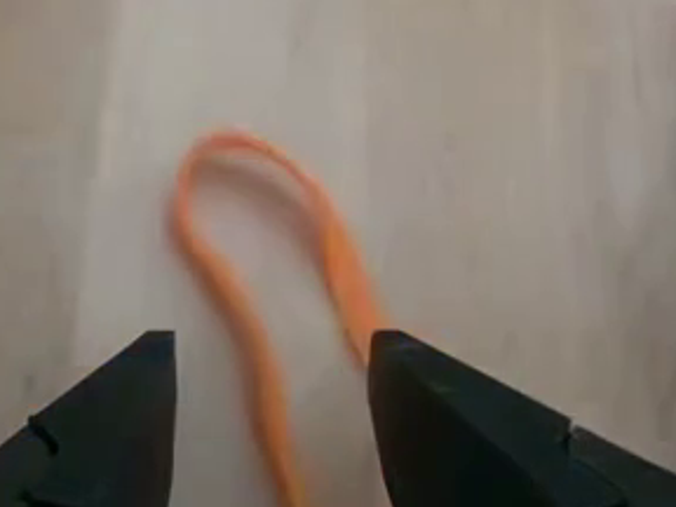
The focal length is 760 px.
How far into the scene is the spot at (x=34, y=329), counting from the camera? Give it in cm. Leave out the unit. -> 11.0
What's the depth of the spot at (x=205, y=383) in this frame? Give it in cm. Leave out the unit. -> 11.8
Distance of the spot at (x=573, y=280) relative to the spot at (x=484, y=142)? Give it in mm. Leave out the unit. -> 30
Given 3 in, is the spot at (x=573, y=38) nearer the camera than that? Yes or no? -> no
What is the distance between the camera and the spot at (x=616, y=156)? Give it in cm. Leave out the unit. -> 15.9
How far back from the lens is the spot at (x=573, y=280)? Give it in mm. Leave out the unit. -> 147
